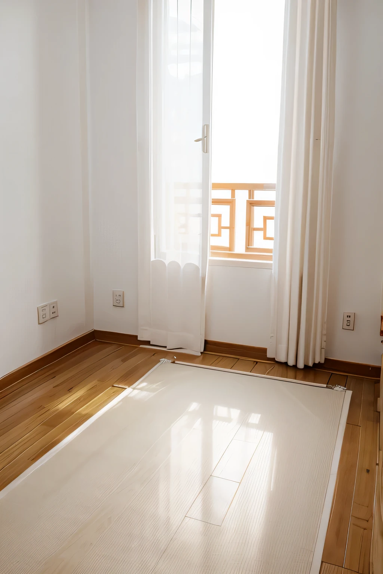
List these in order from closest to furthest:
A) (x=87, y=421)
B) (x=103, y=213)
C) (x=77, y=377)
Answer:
(x=87, y=421), (x=77, y=377), (x=103, y=213)

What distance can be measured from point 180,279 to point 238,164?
80cm

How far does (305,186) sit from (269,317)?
0.81m

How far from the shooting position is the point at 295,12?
2.35 m

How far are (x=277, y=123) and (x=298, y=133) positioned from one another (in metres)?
0.25

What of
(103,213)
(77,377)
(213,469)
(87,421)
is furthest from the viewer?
(103,213)

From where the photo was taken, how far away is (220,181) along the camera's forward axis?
284cm

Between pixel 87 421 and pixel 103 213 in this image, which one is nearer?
pixel 87 421

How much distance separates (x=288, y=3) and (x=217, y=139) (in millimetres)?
794

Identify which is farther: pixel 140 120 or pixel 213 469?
pixel 140 120

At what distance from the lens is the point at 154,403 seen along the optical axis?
2213 mm

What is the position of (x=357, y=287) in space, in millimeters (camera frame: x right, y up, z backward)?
(933, -5, -2529)

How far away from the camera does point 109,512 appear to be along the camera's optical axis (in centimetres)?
146

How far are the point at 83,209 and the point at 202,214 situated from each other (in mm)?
821

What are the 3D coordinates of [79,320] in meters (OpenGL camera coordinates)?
(-0.75, -0.23, -3.04)

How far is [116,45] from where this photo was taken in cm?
280

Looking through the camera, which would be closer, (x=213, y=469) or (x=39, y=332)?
(x=213, y=469)

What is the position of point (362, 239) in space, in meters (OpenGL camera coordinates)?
(0.94, 0.26, -2.48)

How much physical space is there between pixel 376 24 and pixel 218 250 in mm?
1477

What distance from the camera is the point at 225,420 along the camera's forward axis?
6.74 ft

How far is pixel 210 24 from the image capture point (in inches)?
99.3

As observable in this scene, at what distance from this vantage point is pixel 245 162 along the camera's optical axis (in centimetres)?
275

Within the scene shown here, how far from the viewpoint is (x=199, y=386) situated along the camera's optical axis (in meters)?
2.41
